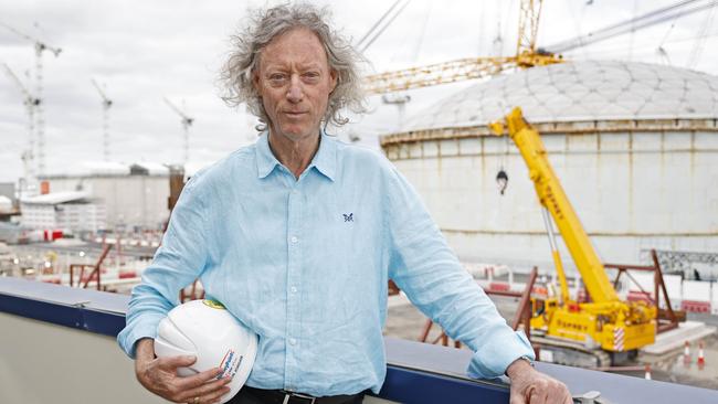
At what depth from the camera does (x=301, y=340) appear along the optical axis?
1615 millimetres

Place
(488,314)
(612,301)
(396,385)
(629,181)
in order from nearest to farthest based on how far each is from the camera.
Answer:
(488,314)
(396,385)
(612,301)
(629,181)

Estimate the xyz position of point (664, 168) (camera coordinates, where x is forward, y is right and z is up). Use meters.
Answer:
(20.56, 9.76, 1.08)

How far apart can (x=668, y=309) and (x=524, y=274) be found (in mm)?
8005

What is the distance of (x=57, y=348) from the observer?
9.94ft

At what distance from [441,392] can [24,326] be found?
7.81 feet

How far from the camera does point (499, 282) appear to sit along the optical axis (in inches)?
779

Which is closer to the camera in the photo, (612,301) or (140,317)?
(140,317)

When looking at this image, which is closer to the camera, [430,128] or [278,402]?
[278,402]

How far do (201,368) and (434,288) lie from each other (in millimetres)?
606

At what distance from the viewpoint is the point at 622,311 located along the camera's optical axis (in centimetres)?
1110

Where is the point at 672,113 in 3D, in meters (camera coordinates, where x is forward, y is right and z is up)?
(21.36, 10.39, 2.95)

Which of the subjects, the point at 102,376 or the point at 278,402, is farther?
the point at 102,376

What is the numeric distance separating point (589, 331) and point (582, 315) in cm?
33

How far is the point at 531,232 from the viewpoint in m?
21.7

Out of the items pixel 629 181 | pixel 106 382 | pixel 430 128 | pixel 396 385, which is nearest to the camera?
pixel 396 385

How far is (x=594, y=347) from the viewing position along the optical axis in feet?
36.3

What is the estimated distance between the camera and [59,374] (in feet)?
9.98

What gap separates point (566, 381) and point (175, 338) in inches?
39.4

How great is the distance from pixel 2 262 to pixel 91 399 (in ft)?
72.1

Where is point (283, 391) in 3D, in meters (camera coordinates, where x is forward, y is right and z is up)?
(1.65, -0.19, -0.48)

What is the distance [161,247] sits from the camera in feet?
5.74

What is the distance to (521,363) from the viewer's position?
148 cm
